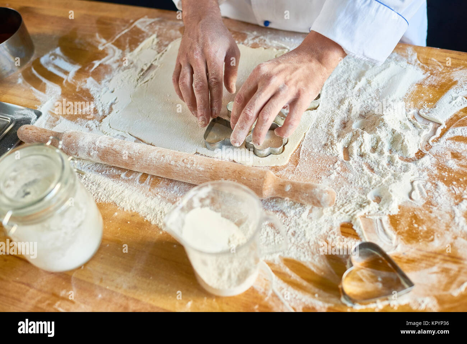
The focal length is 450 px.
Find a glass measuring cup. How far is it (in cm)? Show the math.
Pixel: (222, 235)
Edge pixels: (201, 184), (245, 290)
Size in pixels = √((245 - 201)² + (290 - 184)²) = 115 px
True size ≈ 12.4 cm
Depth = focal length × true size / size in pixels = 450 × 12.4 / 115 = 48.5 cm
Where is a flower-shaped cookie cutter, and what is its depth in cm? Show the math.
Pixel: (267, 149)
Edge pixels: (244, 146), (286, 143)
Size in pixels = √((286 - 244)² + (146 - 143)²) = 42 px
True size ≈ 5.9 cm
Depth = focal length × true size / size in pixels = 450 × 5.9 / 42 = 63.2 cm
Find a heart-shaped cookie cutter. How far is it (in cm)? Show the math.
Pixel: (389, 262)
Edge pixels: (347, 268), (412, 282)
Size in pixels = √((412 - 347)² + (282 - 268)²) = 66 px
True size ≈ 7.4 cm
Depth = focal length × true size / size in pixels = 450 × 7.4 / 66 = 50.5 cm
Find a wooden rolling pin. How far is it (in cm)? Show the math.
Pixel: (179, 165)
Edge pixels: (18, 132), (335, 197)
Size in pixels = √((335 - 18)² + (197 - 132)²) = 324 px
True size ≈ 42.7 cm
Depth = focal length × true size / size in pixels = 450 × 42.7 / 324 = 59.3 cm
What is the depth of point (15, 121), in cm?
71.8
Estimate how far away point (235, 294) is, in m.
0.499
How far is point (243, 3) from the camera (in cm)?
81.0
